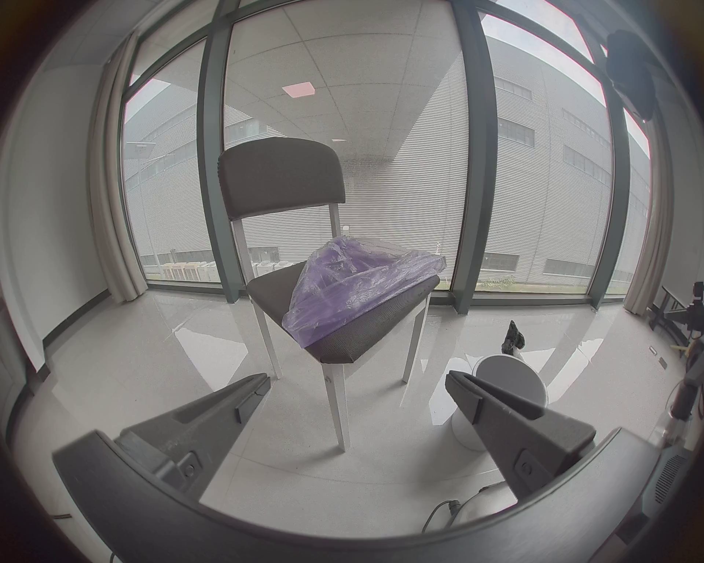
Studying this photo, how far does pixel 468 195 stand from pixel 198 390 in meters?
1.55

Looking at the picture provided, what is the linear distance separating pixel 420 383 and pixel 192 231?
1681 millimetres

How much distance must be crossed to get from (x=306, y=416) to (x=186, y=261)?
1.55 m

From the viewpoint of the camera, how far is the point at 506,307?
3.242 feet

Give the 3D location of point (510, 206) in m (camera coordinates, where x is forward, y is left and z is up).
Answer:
(0.843, -0.894, 0.428)

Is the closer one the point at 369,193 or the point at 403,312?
the point at 403,312

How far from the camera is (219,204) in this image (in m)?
0.95

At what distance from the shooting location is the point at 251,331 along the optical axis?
914 millimetres

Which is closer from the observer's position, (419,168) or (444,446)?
(444,446)

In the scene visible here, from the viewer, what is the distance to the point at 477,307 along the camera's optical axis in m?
1.02

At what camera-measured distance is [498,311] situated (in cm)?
96.3

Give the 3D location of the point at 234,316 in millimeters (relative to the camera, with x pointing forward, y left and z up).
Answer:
(1030, 721, -208)

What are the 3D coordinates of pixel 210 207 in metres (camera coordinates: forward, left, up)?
(0.893, 0.823, 0.428)

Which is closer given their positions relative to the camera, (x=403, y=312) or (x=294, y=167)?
(x=403, y=312)

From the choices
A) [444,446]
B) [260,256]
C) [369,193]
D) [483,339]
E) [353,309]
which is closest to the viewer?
[353,309]

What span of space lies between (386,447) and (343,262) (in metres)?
0.53

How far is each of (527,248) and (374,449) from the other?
1331 millimetres

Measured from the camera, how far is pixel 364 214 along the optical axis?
3.276 ft

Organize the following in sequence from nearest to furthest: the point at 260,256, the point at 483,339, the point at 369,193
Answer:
the point at 483,339
the point at 369,193
the point at 260,256

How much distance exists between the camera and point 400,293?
356 mm

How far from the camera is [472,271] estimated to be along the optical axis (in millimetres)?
905

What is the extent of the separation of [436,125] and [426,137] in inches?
3.37

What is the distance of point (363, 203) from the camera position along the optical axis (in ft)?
3.19
